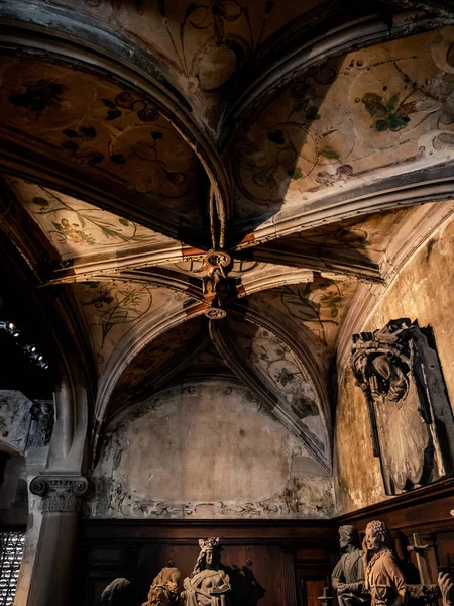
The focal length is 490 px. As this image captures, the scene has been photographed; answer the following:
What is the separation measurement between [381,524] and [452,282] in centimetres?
212

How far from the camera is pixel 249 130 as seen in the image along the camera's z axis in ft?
12.9

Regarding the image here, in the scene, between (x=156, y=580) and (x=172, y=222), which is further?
(x=156, y=580)

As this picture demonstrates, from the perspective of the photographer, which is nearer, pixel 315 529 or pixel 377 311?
pixel 377 311

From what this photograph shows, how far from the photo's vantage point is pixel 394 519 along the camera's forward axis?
475 cm

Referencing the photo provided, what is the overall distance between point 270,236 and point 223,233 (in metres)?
0.45

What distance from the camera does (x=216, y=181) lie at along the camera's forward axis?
13.3ft

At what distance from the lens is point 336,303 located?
20.4 feet

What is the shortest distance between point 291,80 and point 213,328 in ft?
13.3

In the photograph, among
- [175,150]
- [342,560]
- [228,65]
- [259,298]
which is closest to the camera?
[228,65]

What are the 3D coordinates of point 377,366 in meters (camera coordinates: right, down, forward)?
(1.36, 0.57, 4.44)

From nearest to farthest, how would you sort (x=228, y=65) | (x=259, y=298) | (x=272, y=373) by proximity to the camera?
(x=228, y=65)
(x=259, y=298)
(x=272, y=373)

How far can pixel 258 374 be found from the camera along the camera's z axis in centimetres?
764

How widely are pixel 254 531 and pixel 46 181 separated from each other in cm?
542

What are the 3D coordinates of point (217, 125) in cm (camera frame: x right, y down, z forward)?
(-7, -134, 375)

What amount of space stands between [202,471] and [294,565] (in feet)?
5.86

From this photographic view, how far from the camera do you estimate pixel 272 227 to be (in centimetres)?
455

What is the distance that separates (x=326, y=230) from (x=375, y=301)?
1.13 m

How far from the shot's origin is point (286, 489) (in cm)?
723

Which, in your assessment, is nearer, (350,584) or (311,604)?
(350,584)

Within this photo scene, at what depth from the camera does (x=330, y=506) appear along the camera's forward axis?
7.05 metres

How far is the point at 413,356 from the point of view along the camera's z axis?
4176 mm

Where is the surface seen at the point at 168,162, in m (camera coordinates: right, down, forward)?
(-0.50, -1.20, 4.22)
